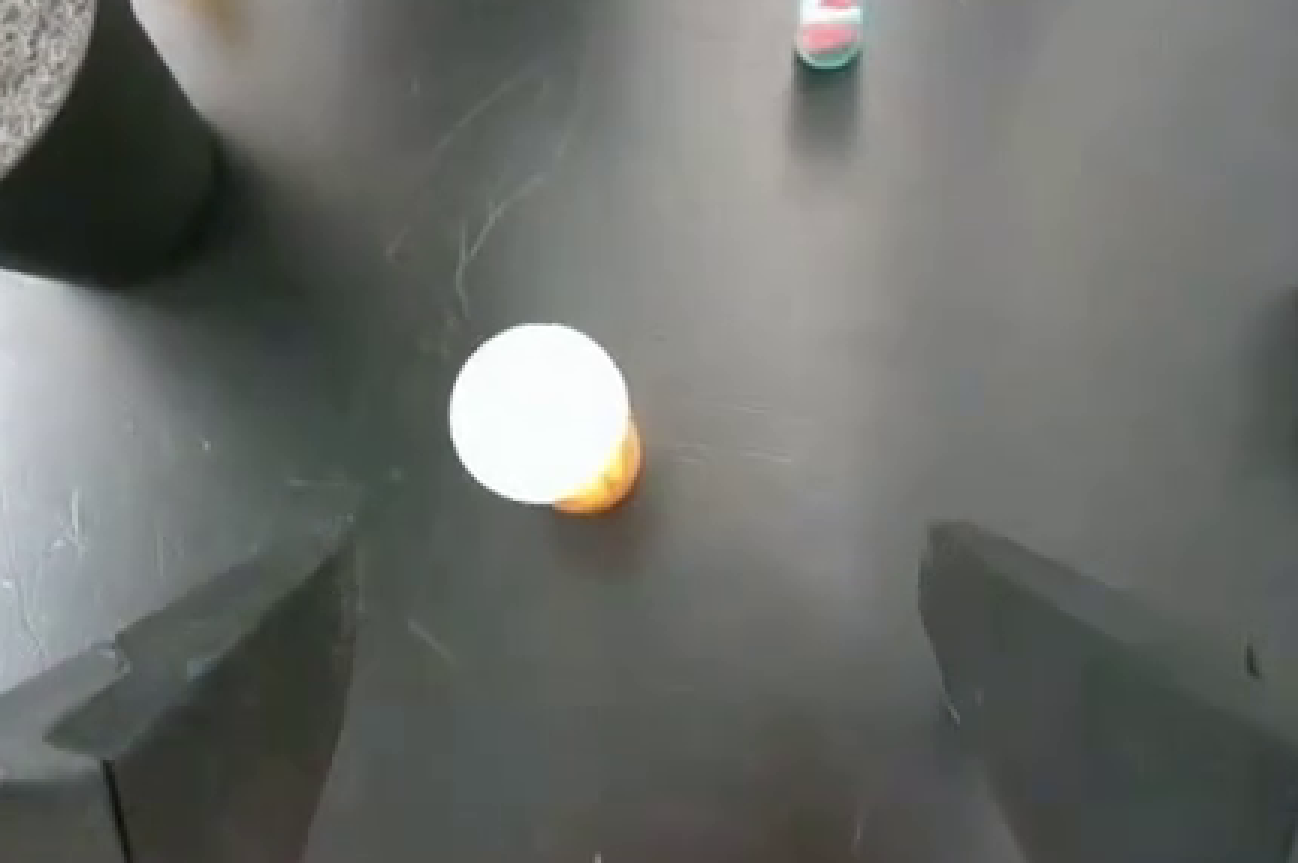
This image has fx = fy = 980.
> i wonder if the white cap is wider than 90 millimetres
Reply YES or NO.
NO
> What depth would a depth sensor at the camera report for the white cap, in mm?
It's 253 millimetres away.
